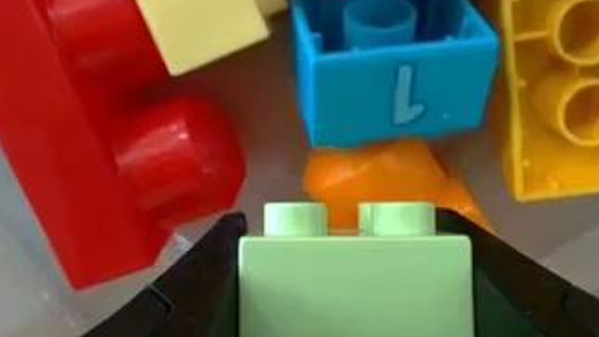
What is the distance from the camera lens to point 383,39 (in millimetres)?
105

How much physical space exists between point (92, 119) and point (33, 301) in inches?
2.97

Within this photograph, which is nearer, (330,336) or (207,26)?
(330,336)

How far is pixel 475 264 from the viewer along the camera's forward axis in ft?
0.272

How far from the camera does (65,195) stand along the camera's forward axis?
119 millimetres

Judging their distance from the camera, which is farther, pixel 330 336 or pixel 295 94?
pixel 295 94

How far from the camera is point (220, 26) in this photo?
0.106m

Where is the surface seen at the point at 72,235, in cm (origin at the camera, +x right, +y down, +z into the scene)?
(-4.7, 1.4, 12.2)

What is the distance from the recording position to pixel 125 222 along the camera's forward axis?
0.121 meters

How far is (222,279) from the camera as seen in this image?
0.258ft

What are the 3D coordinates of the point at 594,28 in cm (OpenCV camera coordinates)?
(5.6, -2.7, 11.2)

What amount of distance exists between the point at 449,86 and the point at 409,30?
1.3 cm

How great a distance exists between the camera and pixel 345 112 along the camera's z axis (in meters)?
0.108

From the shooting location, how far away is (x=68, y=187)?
0.118 metres

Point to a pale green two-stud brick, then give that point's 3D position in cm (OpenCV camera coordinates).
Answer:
[358, 301], at (0.8, 1.7, 8.0)

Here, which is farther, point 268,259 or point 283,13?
point 283,13

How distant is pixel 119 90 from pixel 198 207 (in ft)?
0.098

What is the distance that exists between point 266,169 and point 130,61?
0.046 metres
